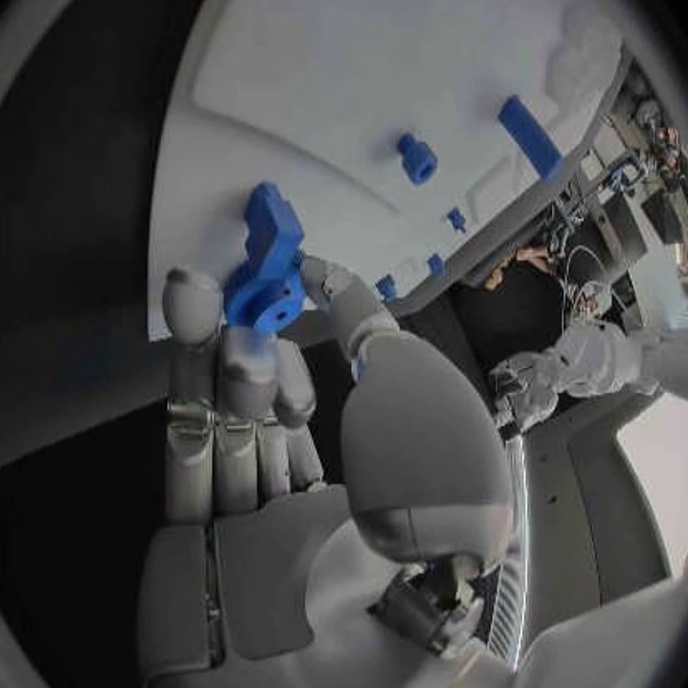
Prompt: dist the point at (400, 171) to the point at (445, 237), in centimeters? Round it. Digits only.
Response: 19

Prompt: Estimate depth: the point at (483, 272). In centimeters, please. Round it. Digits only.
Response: 128

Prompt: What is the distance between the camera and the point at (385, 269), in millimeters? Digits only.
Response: 236

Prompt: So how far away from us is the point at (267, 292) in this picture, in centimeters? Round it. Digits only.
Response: 12

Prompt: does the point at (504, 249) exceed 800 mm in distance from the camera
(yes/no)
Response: yes

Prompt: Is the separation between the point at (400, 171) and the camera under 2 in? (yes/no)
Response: no

